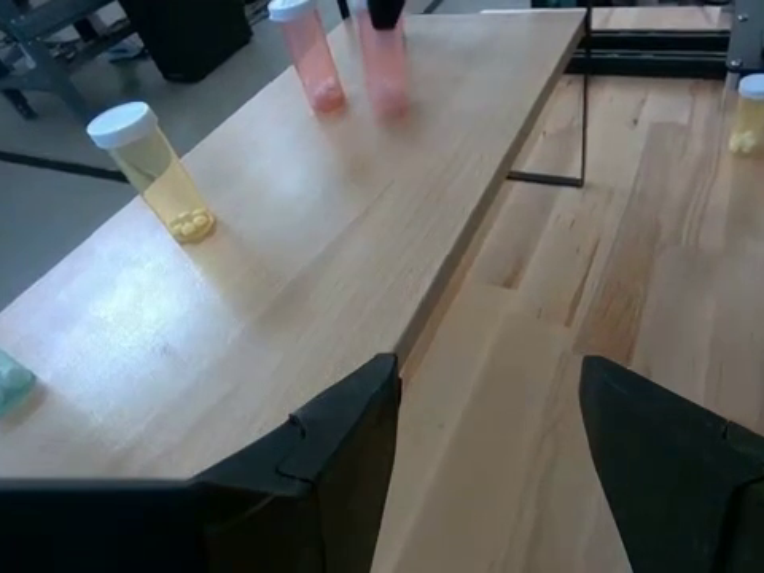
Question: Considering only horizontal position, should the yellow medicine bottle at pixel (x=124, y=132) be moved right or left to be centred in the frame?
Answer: right

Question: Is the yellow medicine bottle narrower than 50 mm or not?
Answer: Yes.

